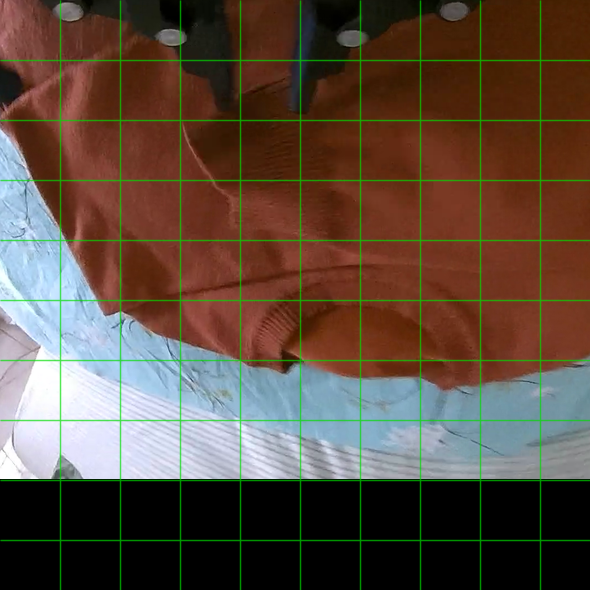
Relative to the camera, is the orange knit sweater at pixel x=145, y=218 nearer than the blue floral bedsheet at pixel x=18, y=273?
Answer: Yes.
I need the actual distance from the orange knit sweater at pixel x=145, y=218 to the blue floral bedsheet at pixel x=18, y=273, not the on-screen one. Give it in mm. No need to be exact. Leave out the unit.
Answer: 286
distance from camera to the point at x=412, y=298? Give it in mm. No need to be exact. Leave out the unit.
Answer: 189
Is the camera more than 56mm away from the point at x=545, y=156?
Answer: Yes.
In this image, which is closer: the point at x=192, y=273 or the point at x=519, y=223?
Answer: point at x=519, y=223
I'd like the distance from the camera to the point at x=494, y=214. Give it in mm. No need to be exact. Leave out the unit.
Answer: 138
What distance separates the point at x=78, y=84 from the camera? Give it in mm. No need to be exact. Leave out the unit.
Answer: 139
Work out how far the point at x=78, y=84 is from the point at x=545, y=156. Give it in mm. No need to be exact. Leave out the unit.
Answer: 228
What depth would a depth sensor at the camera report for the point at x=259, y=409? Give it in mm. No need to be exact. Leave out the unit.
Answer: 333
